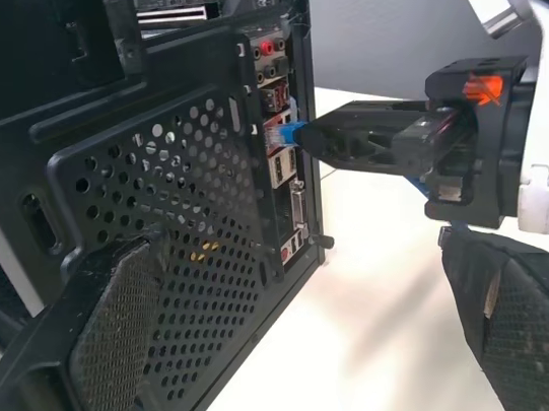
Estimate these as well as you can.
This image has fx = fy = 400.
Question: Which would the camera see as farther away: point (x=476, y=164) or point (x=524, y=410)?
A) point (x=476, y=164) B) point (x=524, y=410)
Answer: A

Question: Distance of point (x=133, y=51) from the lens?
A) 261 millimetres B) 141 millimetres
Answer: B

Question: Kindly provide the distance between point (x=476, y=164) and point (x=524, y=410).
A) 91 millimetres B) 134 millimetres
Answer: A

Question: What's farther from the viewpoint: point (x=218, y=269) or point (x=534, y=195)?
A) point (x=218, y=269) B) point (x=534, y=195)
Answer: A

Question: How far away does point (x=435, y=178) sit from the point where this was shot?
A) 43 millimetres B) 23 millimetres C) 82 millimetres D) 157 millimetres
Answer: D

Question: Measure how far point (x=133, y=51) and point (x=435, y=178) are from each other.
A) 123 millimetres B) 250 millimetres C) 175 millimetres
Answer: A

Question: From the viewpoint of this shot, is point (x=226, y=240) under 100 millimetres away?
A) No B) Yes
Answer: A

